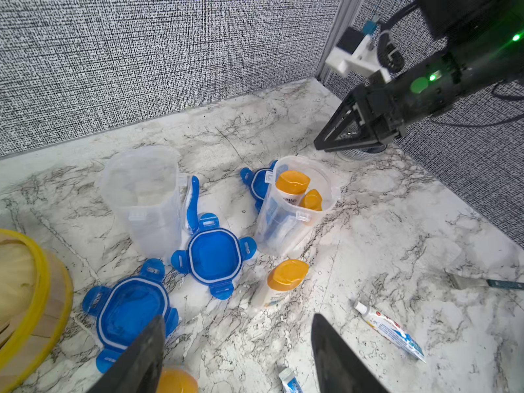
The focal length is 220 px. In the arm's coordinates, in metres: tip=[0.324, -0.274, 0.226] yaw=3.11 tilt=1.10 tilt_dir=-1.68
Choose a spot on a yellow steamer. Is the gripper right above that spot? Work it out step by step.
Yellow steamer: at (58, 296)
Spot straight below the gripper: (207, 353)
Offset right in the picture: about -0.174 m
Offset up in the picture: about 0.049 m
Picture right, in the arm's axes = (cos(yaw), sin(yaw)) = (cos(3.11), sin(3.11)) = (-1.000, 0.032)
Picture up, in the arm's axes = (-sin(yaw), cos(yaw)) = (-0.032, -1.000)
Move = offset right * picture right + offset up * picture up = -0.174 * (-1.000, 0.032) + 0.049 * (-0.032, -1.000) = (0.172, -0.055) m
Target = tip + move = (0.324, -0.274) + (0.172, -0.055) = (0.496, -0.329) m
Distance to move = sqrt(0.172^2 + (-0.055)^2) = 0.181 m
Lined up (within 0.02 m)? 0.181 >= 0.02, so no
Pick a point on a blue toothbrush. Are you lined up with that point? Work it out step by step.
Blue toothbrush: at (193, 200)
Spot straight below the gripper: (207, 353)
Offset right in the picture: about -0.037 m
Offset up in the picture: about 0.198 m
Picture right, in the arm's axes = (cos(yaw), sin(yaw)) = (cos(3.11), sin(3.11)) = (-1.000, 0.032)
Picture up, in the arm's axes = (-sin(yaw), cos(yaw)) = (-0.032, -1.000)
Move = offset right * picture right + offset up * picture up = -0.037 * (-1.000, 0.032) + 0.198 * (-0.032, -1.000) = (0.031, -0.199) m
Target = tip + move = (0.324, -0.274) + (0.031, -0.199) = (0.355, -0.473) m
Distance to move = sqrt(0.031^2 + (-0.199)^2) = 0.201 m
Lined up (within 0.02 m)? 0.201 >= 0.02, so no
